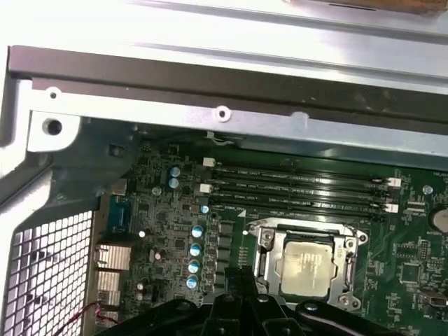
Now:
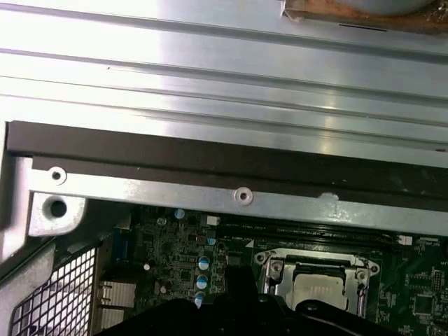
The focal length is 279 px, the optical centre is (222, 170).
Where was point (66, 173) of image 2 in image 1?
[62, 93]
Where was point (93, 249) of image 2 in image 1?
[90, 212]
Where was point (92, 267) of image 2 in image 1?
[88, 229]
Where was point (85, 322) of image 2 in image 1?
[82, 281]
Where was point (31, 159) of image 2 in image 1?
[30, 82]
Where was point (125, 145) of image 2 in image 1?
[116, 67]
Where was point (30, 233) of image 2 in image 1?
[29, 149]
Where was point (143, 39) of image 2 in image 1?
[139, 18]
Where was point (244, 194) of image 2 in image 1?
[223, 112]
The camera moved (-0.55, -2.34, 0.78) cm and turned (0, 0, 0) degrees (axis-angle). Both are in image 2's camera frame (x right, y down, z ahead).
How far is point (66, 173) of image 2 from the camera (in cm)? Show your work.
In image 1: (62, 93)
Lens distortion: small
Corrected for the turn = (62, 93) rotated by (0, 0, 0) degrees = (62, 93)
Parallax in y = 93 - 173 = -80 px
Pixels from centre = 93 - 170 = -77 px
Depth = (focal length * move down - pixels from centre * move ahead) / parallax = (279 * (-2.34) - (-77) * 0.78) / (-80) = (-652.86 - (-60.06)) / (-80) = -592.8 / (-80) = 7.4 cm
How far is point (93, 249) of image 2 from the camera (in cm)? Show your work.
In image 1: (90, 212)
Lens distortion: small
Corrected for the turn = (90, 212) rotated by (0, 0, 0) degrees = (90, 212)
Parallax in y = 212 - 249 = -37 px
Pixels from centre = 212 - 170 = 42 px
Depth = (focal length * move down - pixels from centre * move ahead) / parallax = (279 * (-2.34) - 42 * 0.78) / (-37) = (-652.86 - 32.76) / (-37) = -685.62 / (-37) = 18.5 cm
